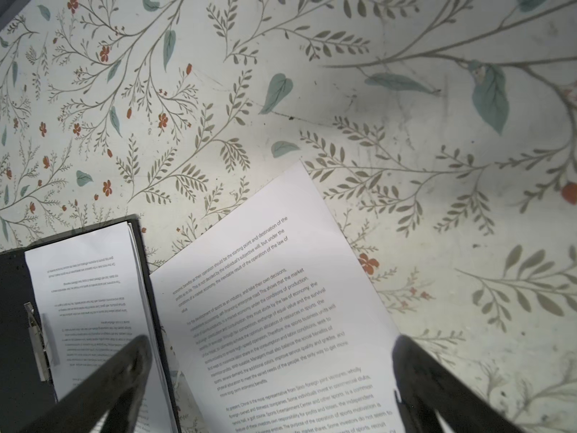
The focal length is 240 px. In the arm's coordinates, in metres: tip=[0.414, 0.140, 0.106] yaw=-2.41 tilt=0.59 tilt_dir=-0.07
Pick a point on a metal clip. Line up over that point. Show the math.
Metal clip: pixel (34, 329)
Where the gripper would land: (324, 277)
Offset right in the picture ≈ -0.377 m
Offset up in the picture ≈ -0.110 m
Picture right, in the arm's axes = (cos(yaw), sin(yaw)) = (cos(-2.41), sin(-2.41)) = (-0.744, -0.668)
Picture up, in the arm's axes = (-sin(yaw), cos(yaw)) = (0.668, -0.744)
Move = offset right × picture right + offset up × picture up = -0.377 × (-0.744, -0.668) + (-0.110) × (0.668, -0.744) = (0.207, 0.334) m
New position = tip + move = (0.414, 0.140) + (0.207, 0.334) = (0.621, 0.474) m
Distance to move = √(0.207² + 0.334²) = 0.393 m
Lined up before the move (within 0.02 m)? 0.393 ≥ 0.02, so no
